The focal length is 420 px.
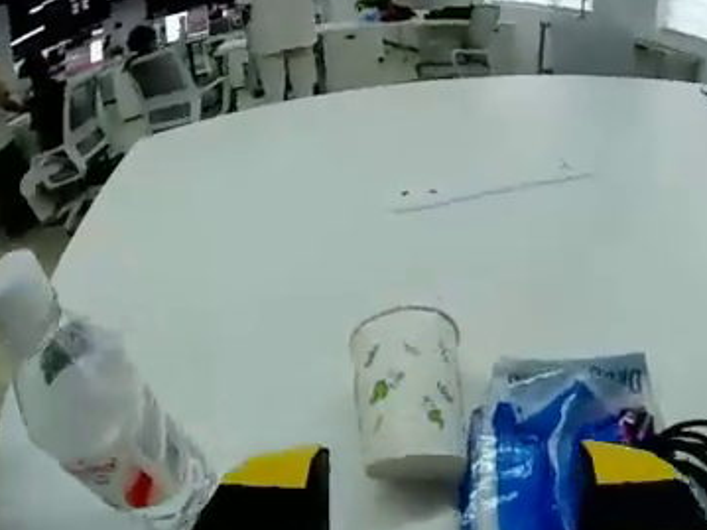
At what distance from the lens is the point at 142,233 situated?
491 mm

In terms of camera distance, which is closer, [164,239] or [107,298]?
[107,298]

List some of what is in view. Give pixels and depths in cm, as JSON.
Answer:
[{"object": "counter", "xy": [694, 227], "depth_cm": 36.2}]

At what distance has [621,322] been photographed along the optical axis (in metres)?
0.278

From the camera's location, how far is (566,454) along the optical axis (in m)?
0.173

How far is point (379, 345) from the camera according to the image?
0.220m

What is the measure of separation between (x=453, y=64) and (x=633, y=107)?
246.3cm

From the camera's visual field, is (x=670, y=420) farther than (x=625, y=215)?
No

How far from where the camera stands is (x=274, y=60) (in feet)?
8.259

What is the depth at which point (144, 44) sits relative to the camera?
2013 mm

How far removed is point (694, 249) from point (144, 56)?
2.656 metres

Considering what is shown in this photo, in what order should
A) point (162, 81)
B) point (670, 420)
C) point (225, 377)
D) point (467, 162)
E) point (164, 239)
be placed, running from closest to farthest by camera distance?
point (670, 420)
point (225, 377)
point (164, 239)
point (467, 162)
point (162, 81)

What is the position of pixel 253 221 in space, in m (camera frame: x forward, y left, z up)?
(0.473, 0.118, 0.049)

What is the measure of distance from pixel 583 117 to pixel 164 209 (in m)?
0.749

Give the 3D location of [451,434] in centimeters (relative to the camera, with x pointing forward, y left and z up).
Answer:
(18.6, -4.5, -8.2)

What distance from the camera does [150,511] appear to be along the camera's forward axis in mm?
151

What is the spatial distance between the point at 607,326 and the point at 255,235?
0.356m

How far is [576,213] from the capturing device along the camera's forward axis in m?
0.410
